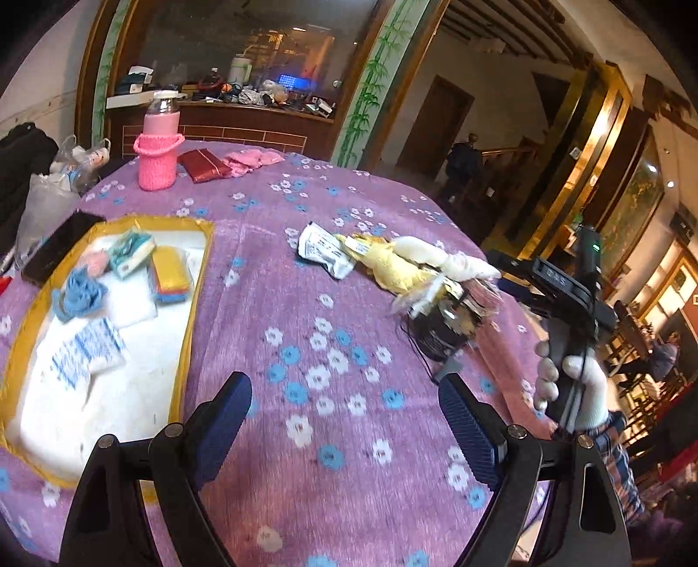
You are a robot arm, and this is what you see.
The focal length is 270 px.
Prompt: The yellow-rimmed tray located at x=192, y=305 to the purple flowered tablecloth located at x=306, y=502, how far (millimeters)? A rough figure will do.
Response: 175

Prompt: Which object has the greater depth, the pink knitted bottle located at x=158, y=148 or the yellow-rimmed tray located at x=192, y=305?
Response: pink knitted bottle

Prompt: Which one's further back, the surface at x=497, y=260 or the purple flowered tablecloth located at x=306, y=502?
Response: surface at x=497, y=260

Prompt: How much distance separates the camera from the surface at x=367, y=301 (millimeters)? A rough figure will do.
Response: 336

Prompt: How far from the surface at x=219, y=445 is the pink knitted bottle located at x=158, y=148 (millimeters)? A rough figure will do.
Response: 470

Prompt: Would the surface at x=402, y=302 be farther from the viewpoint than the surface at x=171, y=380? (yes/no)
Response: yes

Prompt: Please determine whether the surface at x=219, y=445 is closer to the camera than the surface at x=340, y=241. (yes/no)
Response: yes

